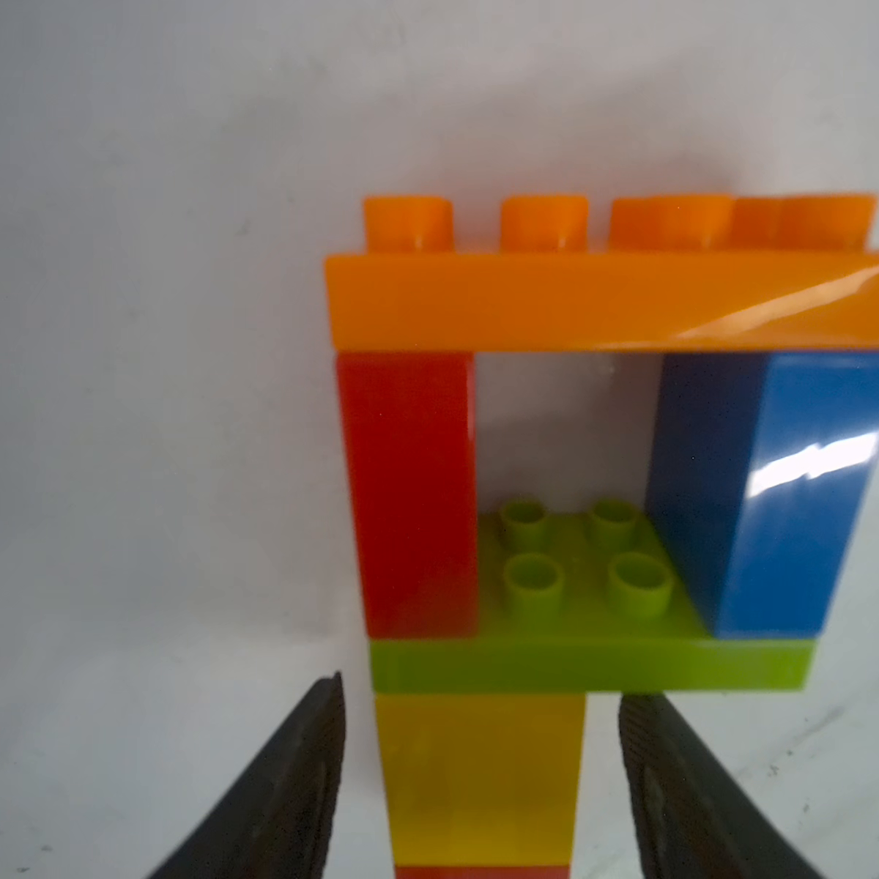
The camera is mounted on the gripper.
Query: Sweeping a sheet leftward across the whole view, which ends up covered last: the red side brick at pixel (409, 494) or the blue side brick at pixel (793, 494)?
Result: the red side brick
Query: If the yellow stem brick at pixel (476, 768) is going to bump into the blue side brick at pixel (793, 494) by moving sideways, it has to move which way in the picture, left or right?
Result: right
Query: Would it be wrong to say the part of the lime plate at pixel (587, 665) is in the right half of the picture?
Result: no
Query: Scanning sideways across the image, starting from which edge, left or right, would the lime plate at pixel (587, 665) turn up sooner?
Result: right
